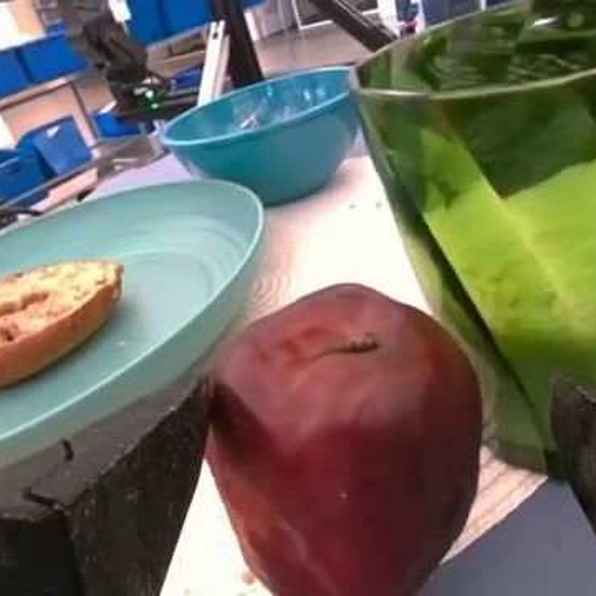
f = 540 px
**Question:** If this image were projected onto a see-through screen, is the yellow-green cup at pixel <571, 217> on the right or left for viewers behind the screen? Format: JSON
**Answer:** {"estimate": "left"}

**Question:** If the wrist turned the camera away from the yellow-green cup at pixel <571, 217>, would it be turning right or left? Format: JSON
**Answer:** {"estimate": "left"}

